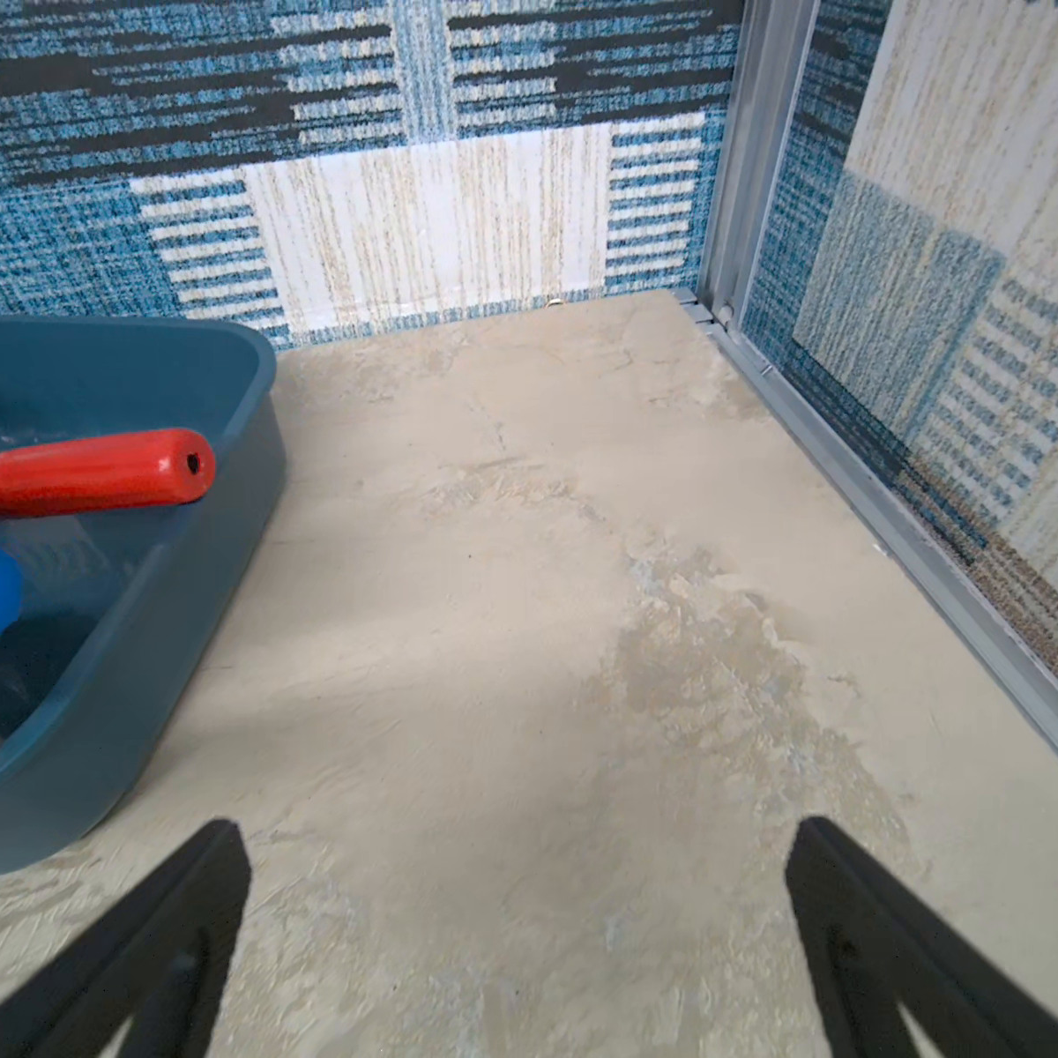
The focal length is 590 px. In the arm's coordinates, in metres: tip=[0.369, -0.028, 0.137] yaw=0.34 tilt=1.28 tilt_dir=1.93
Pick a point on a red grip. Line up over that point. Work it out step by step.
Red grip: at (152, 468)
Spot straight below the gripper: (533, 1021)
Gap right in the image ≈ -0.130 m
Gap up in the image ≈ 0.128 m
Image right, in the arm's axes = (cos(yaw), sin(yaw)) = (cos(0.34), sin(0.34)) = (0.943, 0.333)
Image up, in the arm's axes = (-sin(yaw), cos(yaw)) = (-0.333, 0.943)
Move = gap right * image right + gap up * image up = -0.130 * (0.943, 0.333) + 0.128 * (-0.333, 0.943) = (-0.165, 0.077) m
Goal = tip + move = (0.369, -0.028) + (-0.165, 0.077) = (0.204, 0.049) m
Distance to move = sqrt((-0.165)^2 + 0.077^2) = 0.182 m
Lined up before the move (within 0.02 m)? 0.182 >= 0.02, so no
